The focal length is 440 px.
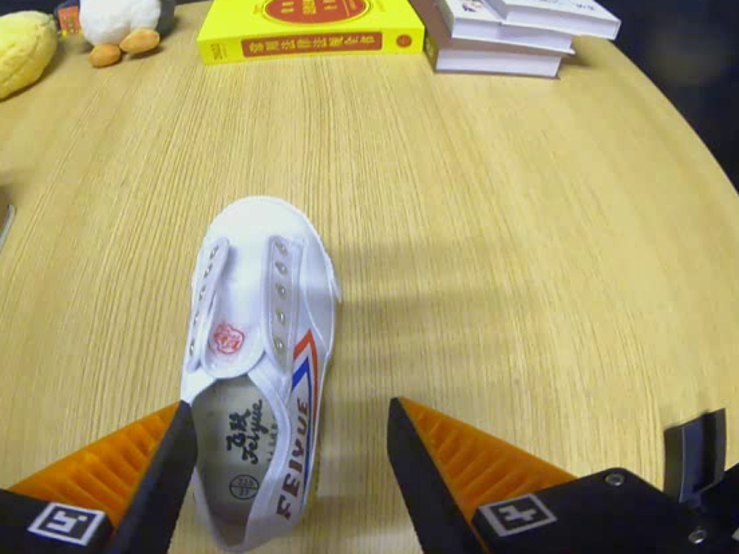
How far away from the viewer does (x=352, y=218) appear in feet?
1.041

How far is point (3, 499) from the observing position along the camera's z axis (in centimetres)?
5.9

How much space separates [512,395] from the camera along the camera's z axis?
0.844 feet

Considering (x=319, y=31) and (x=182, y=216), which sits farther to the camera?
(x=319, y=31)

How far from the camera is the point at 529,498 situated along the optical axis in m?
0.081

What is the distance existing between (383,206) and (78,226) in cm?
25.2

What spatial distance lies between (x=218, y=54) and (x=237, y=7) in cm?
10.5

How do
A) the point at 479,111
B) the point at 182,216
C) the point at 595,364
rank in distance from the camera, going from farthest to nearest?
the point at 479,111, the point at 182,216, the point at 595,364

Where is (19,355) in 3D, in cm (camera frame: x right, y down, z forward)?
(-24.9, 7.6, 24.2)

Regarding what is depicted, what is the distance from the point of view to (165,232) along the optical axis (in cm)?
30.6

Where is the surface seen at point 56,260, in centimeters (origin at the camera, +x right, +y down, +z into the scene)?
(-24.6, -0.9, 28.6)

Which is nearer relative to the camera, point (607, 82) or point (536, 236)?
point (536, 236)

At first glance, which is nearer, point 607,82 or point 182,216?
point 182,216

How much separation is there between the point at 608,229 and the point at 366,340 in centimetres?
22.0

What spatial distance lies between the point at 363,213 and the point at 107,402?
0.235 meters

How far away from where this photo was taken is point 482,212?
324 mm

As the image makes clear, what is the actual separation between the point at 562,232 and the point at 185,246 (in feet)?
0.938

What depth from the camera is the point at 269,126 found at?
0.365 metres

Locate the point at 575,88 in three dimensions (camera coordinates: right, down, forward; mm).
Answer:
(244, -229, 416)

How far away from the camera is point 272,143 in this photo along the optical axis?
35.3cm

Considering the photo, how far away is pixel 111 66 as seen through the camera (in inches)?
16.66

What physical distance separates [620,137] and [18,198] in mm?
606

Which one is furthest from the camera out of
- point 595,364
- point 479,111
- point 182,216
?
point 479,111
